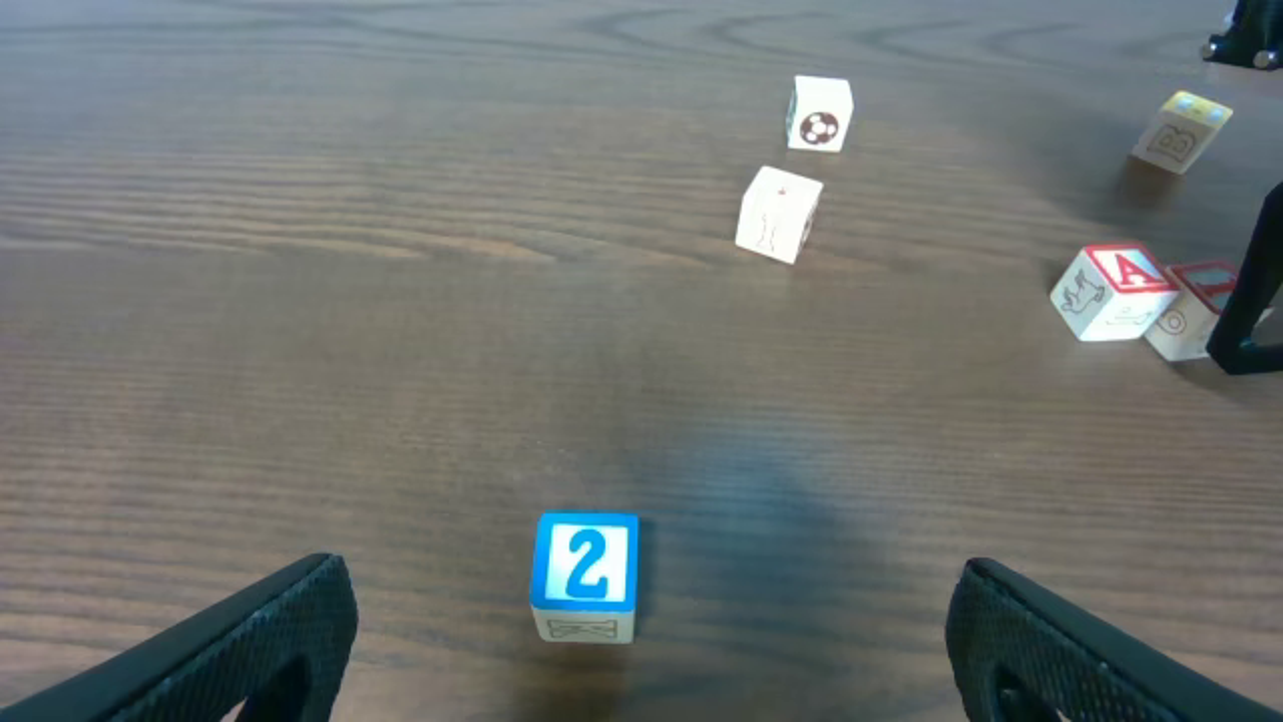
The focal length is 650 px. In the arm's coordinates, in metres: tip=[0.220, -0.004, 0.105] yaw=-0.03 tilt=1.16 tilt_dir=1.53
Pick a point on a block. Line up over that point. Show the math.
Block: pixel (586, 540)
Spot straight below the gripper: below the picture
Gap right in the picture ≈ -0.013 m
Gap up in the picture ≈ 0.048 m
Picture right, in the arm's axes = (cos(yaw), sin(yaw)) = (cos(-0.03), sin(-0.03)) = (1.000, -0.030)
Picture up, in the arm's axes = (-sin(yaw), cos(yaw)) = (0.030, 1.000)
Move = gap right × picture right + gap up × picture up = -0.013 × (1.000, -0.030) + 0.048 × (0.030, 1.000) = (-0.012, 0.048) m
Goal = tip + move = (0.220, -0.004) + (-0.012, 0.048) = (0.208, 0.044) m
Distance to move = √((-0.012)² + 0.048²) = 0.049 m
Lined up before moving (within 0.02 m)? 0.049 ≥ 0.02, so no
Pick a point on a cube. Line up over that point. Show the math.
Cube: pixel (1191, 119)
Spot straight below the gripper: below the picture
Gap right in the picture ≈ 0.303 m
Gap up in the picture ≈ 0.298 m
Picture right, in the arm's axes = (cos(yaw), sin(yaw)) = (cos(-0.03), sin(-0.03)) = (1.000, -0.030)
Picture up, in the arm's axes = (-sin(yaw), cos(yaw)) = (0.030, 1.000)
Move = gap right × picture right + gap up × picture up = 0.303 × (1.000, -0.030) + 0.298 × (0.030, 1.000) = (0.312, 0.289) m
Goal = tip + move = (0.220, -0.004) + (0.312, 0.289) = (0.532, 0.285) m
Distance to move = √(0.312² + 0.289²) = 0.425 m
Lined up before moving (within 0.02 m)? 0.425 ≥ 0.02, so no
